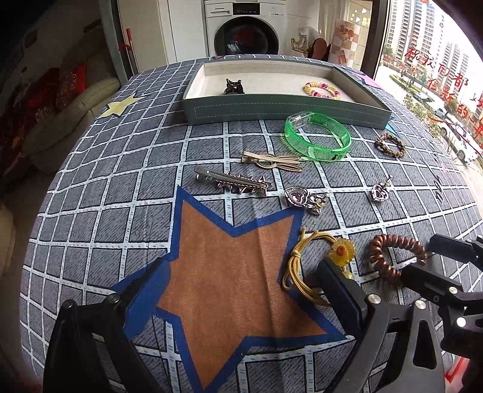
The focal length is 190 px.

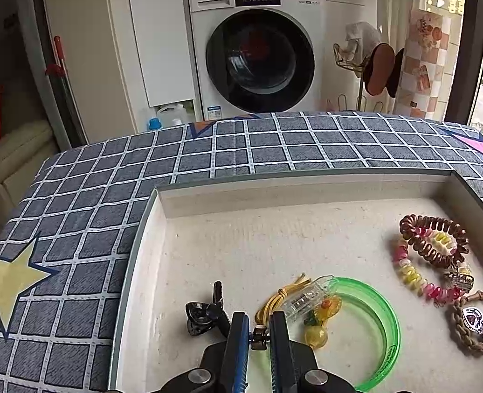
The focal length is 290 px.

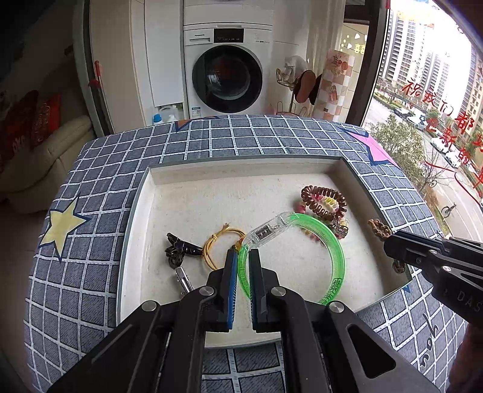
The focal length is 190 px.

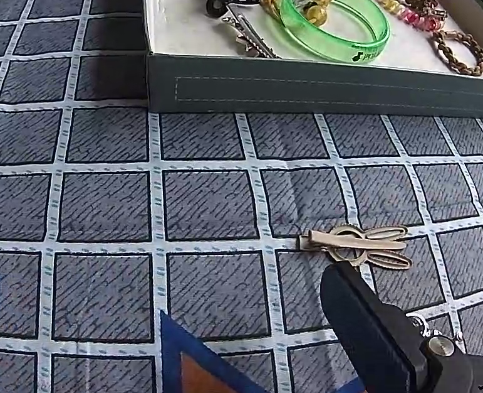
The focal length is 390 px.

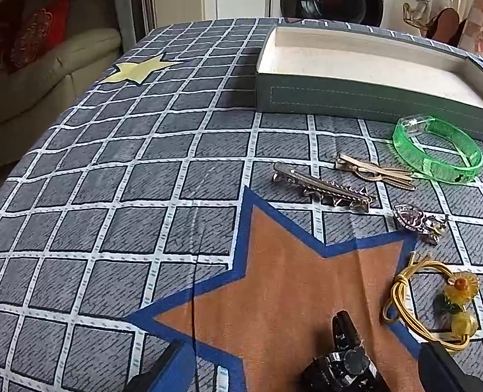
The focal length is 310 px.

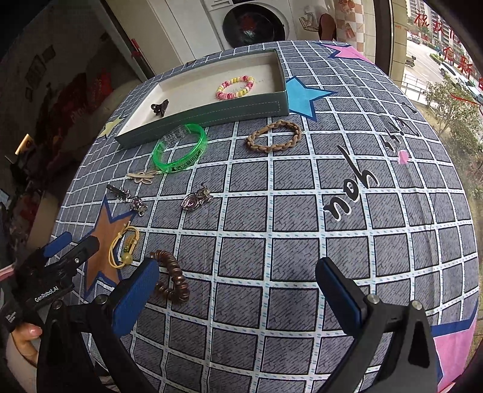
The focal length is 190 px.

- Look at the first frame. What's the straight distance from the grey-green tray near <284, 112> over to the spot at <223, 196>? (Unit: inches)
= 5.2
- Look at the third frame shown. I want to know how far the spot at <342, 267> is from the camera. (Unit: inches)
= 4.6
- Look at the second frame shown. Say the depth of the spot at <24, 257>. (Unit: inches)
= 9.4
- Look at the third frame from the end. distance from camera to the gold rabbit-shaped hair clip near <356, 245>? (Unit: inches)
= 6.3
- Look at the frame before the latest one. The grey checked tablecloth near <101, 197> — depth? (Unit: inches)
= 7.8
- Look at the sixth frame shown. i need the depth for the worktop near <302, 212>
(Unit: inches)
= 5.8
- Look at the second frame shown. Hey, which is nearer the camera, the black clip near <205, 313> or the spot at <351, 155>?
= black clip near <205, 313>
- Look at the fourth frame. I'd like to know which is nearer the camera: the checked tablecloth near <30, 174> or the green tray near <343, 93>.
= checked tablecloth
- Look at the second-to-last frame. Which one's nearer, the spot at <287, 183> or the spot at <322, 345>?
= spot at <322, 345>
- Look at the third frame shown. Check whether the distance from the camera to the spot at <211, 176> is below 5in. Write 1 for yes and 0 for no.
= 0
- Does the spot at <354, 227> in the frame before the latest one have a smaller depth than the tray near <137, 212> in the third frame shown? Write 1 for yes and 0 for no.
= 1
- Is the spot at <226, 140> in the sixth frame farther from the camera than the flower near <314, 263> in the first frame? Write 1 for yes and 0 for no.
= 1
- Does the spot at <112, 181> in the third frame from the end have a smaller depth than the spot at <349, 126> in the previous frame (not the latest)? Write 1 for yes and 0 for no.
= 1
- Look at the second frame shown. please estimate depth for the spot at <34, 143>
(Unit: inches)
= 36.2
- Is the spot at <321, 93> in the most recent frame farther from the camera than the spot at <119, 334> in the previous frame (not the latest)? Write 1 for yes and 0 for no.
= 1
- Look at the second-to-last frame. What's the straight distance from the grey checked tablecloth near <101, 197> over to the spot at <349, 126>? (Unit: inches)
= 7.6
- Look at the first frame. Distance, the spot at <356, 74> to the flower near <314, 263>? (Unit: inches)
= 24.3
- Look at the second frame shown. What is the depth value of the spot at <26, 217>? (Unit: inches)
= 11.5
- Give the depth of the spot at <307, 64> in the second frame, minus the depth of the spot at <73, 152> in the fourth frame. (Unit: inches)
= 35.5
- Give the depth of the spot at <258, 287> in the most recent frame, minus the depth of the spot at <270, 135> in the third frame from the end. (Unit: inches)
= -2.1
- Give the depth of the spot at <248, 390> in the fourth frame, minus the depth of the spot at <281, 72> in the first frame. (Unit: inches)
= -7.3
